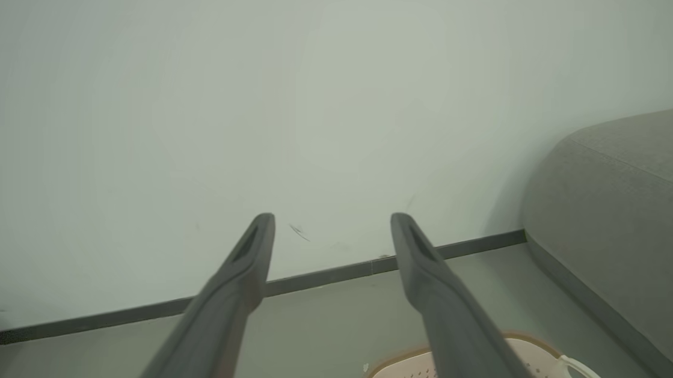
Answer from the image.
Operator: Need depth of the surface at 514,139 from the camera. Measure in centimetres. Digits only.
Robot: 59.3
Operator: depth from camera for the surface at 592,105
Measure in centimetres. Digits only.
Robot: 57.6
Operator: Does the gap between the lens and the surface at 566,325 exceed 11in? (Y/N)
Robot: Y.
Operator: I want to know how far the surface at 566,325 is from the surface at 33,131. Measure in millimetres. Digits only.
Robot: 987
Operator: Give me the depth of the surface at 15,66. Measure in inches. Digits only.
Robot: 15.4
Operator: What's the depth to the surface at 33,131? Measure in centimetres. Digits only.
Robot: 44.1
